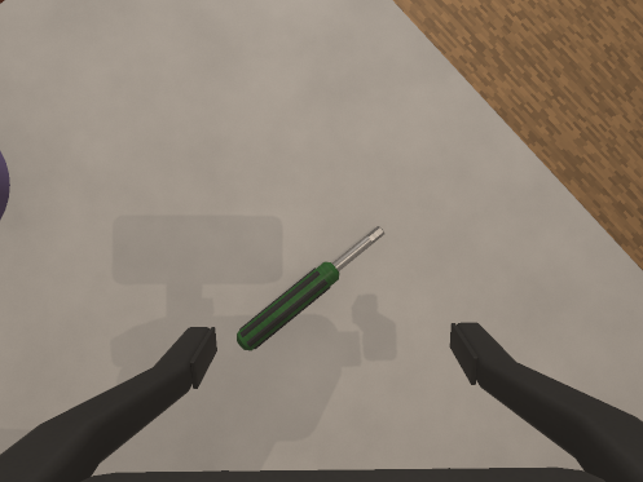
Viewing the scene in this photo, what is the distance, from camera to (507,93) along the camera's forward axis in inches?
42.31

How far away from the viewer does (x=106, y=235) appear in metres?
0.264

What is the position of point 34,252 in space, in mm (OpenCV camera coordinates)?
(-182, 7, 263)

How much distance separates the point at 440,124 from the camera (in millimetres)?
274

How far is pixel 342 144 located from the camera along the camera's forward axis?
0.272 meters

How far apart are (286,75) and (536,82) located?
104.3cm

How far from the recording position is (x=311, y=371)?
0.262 metres

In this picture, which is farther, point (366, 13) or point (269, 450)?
point (366, 13)

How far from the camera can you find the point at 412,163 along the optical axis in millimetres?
272

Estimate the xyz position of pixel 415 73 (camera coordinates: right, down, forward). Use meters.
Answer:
(0.063, -0.113, 0.276)

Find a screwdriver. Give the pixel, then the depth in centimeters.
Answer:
(299,296), 25.0 centimeters

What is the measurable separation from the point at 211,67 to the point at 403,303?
0.654ft

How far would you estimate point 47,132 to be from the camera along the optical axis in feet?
0.878

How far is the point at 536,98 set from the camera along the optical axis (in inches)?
42.35

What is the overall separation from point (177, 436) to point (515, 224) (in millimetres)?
255

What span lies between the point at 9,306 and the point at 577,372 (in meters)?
0.364
